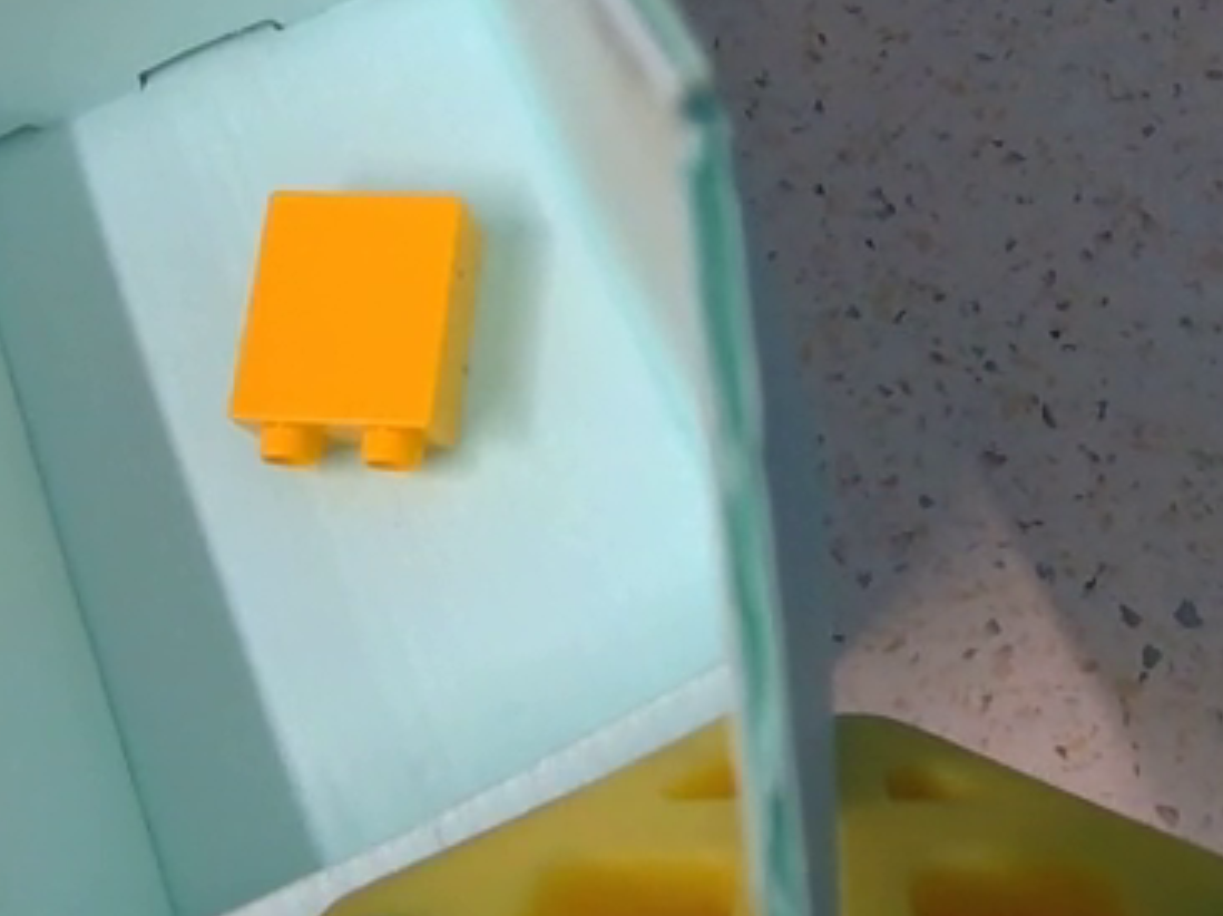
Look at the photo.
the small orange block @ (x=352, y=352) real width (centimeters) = 3
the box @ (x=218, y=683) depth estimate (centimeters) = 20
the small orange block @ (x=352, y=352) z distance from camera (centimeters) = 20
